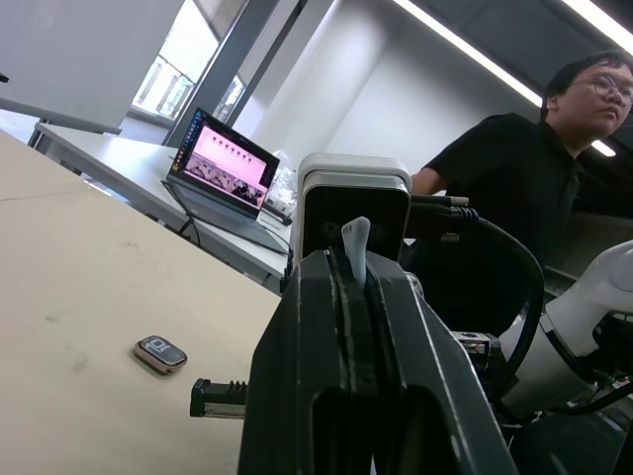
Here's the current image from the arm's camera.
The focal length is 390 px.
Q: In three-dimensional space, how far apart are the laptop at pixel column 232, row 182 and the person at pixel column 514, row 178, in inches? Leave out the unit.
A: 32.6
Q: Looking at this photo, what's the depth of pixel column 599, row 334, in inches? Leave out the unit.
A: 10.0
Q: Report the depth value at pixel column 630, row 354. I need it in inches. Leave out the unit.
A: 9.6
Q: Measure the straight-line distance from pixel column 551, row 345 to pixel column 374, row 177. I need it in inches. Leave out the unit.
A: 8.5
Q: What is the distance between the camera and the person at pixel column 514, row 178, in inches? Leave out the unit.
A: 35.9
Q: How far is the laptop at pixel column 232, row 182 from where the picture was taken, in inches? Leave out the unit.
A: 50.5
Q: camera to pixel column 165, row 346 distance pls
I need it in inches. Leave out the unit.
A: 12.8
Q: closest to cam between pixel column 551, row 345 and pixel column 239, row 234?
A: pixel column 551, row 345
